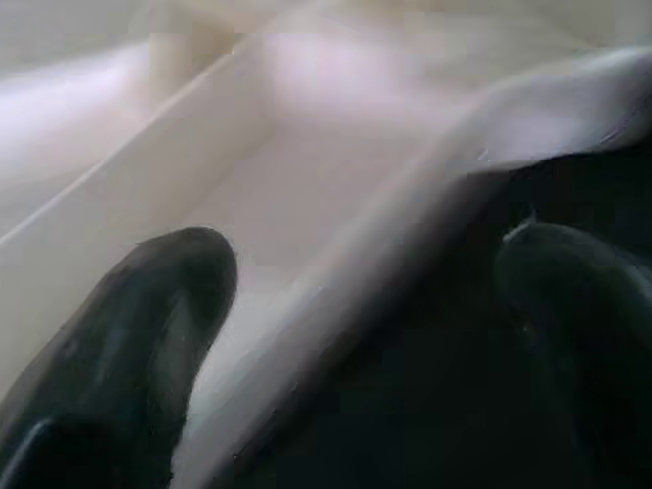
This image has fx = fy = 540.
How far is it from the spot at (570, 356) over to the spot at (171, 415)? Give it in mm. Number only. 57
Distance of the spot at (643, 324) relative to the spot at (99, 456)? Give it in mm. Number only. 64
Estimate the camera's range to the spot at (99, 456). Give it in mm. Number only. 59
How far off is the spot at (222, 271) from the spot at (639, 370)? Give it in mm. Number only. 62
Tell me if the spot at (222, 271) is farther away than the spot at (643, 324). yes
What is the depth value of the spot at (639, 370)? Give it in mm. Number only. 64
